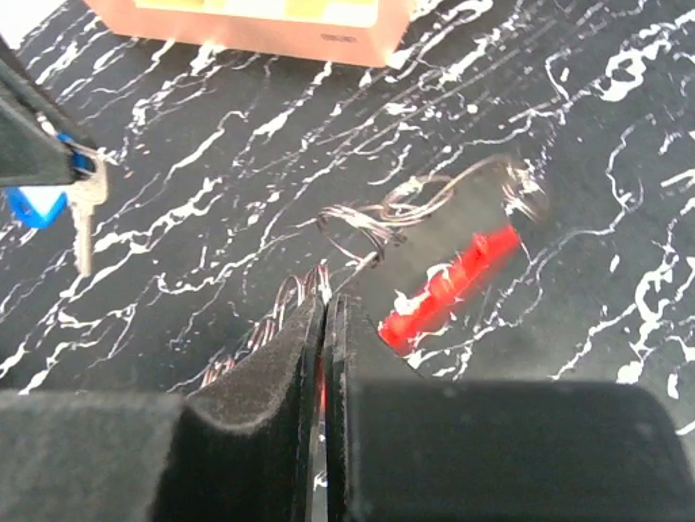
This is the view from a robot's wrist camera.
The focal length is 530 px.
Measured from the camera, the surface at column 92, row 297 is 16.0 inches away.
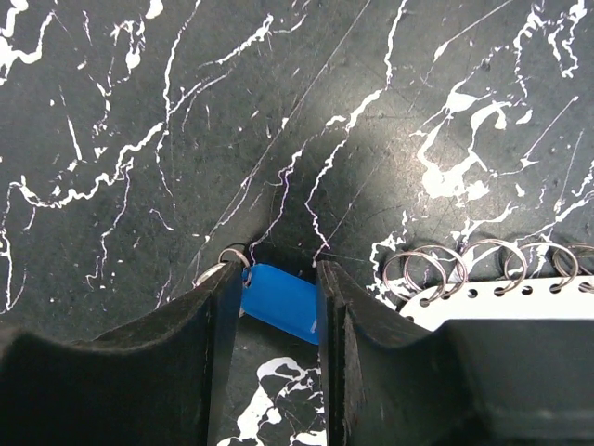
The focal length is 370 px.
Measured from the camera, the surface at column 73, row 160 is 6.4 inches away.
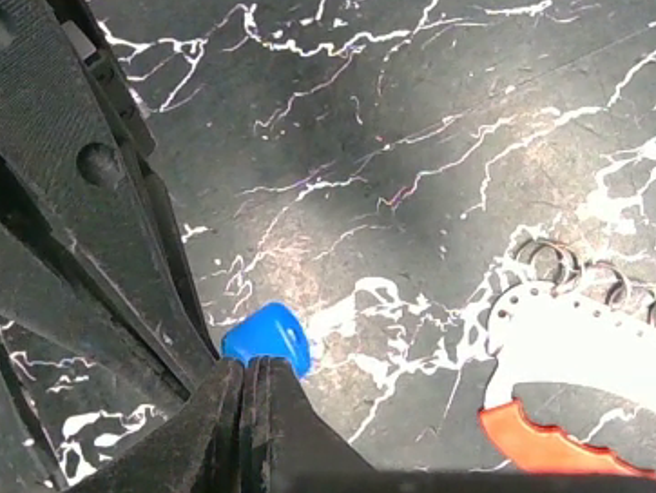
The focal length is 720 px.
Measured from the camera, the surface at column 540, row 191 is 12.9 inches away.
